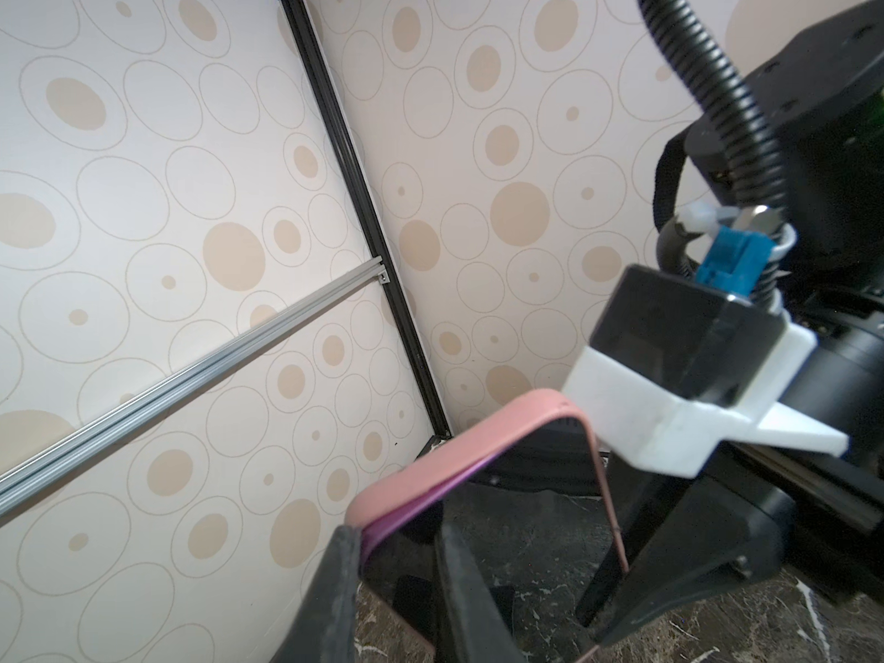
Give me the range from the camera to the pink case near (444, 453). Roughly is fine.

Roughly 97 mm.

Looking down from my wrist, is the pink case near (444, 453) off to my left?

no

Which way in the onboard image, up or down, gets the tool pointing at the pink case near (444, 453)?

That's a move up.

